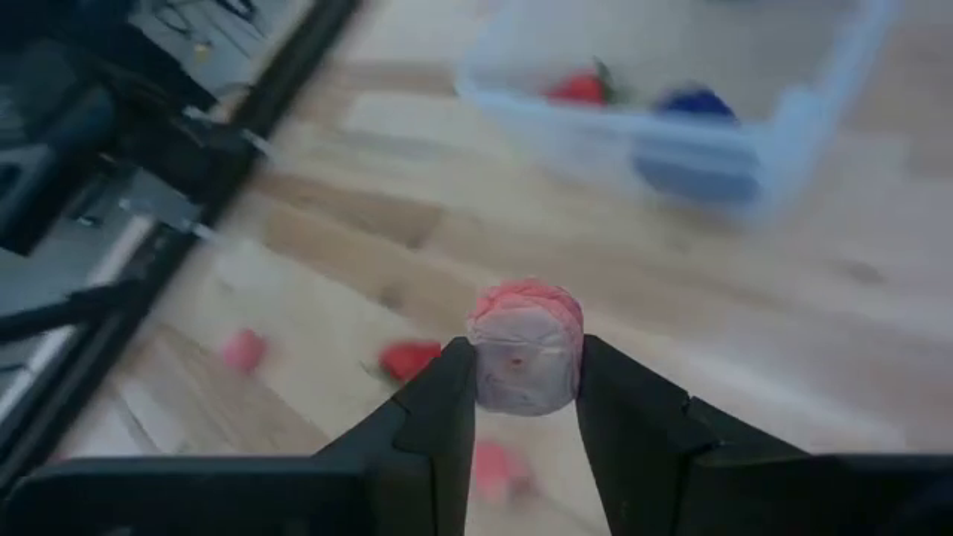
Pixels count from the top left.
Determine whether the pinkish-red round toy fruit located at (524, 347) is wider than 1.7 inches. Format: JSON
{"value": false}
